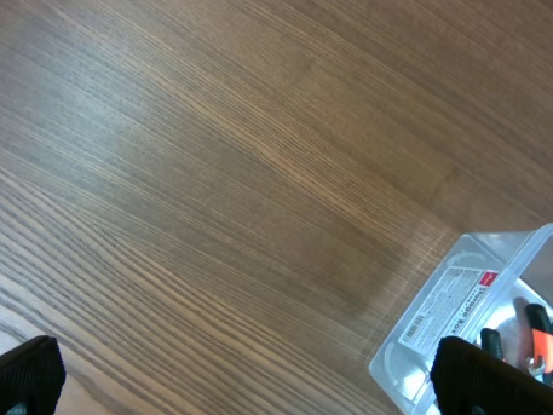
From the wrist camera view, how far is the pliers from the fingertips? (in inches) Approximately 16 inches.
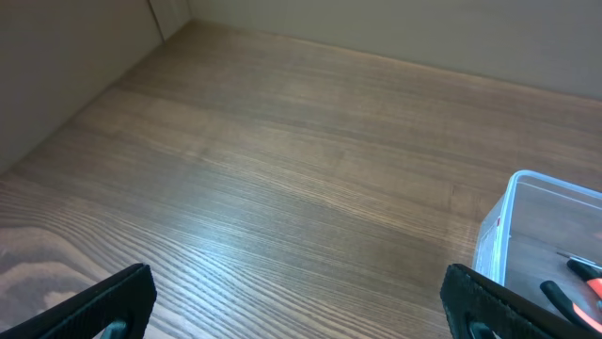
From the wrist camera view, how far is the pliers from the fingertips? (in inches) Approximately 14 inches.
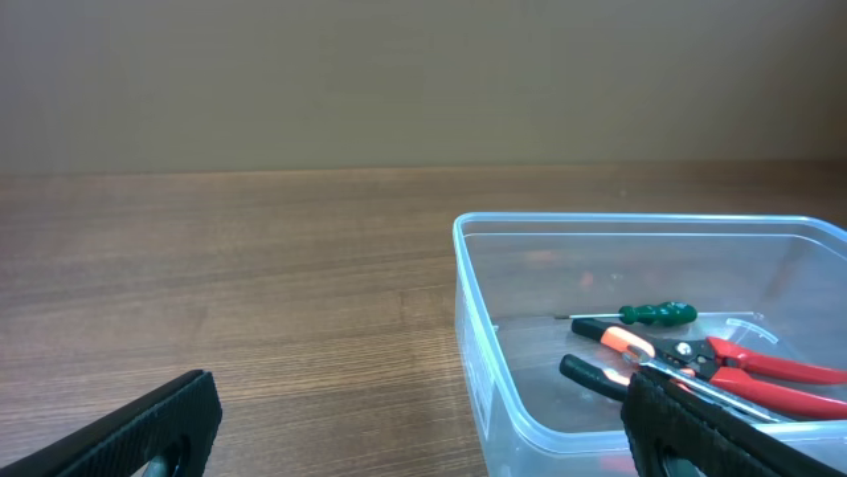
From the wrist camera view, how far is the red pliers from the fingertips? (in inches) Approximately 13 inches.
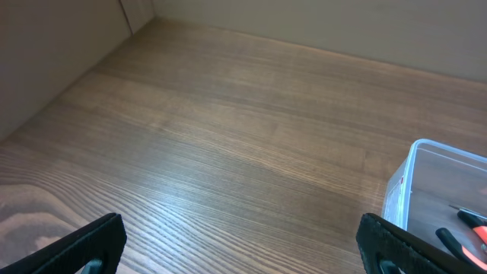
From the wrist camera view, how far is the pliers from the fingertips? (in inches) Approximately 17 inches.
